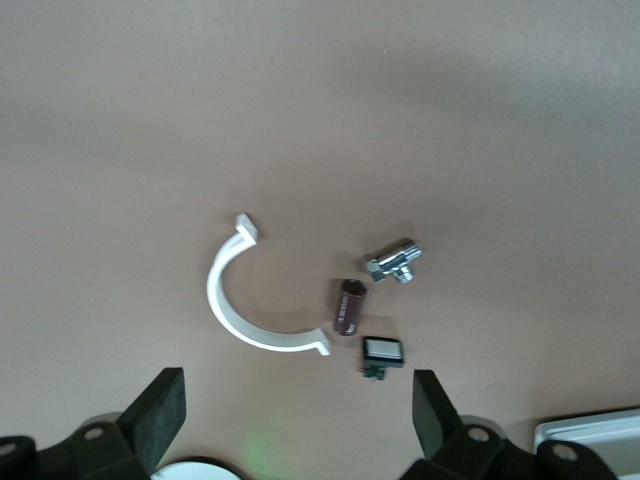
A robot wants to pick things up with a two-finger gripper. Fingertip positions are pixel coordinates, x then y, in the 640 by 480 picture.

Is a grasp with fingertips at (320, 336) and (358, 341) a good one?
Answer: No

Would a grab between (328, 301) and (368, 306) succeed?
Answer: Yes

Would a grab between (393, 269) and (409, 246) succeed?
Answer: No

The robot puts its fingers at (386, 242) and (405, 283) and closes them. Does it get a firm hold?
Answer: Yes

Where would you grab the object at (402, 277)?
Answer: [[381, 235], [407, 290]]

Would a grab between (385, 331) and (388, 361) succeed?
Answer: Yes

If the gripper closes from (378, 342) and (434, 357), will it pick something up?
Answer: No

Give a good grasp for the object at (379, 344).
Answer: [[348, 346], [413, 346]]

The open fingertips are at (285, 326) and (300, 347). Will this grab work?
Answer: Yes

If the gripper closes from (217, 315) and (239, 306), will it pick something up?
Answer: Yes

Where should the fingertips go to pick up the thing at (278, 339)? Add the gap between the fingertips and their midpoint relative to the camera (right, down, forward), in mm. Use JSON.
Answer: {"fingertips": [[213, 324], [262, 314]], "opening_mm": 63, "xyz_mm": [-102, 90, 465]}

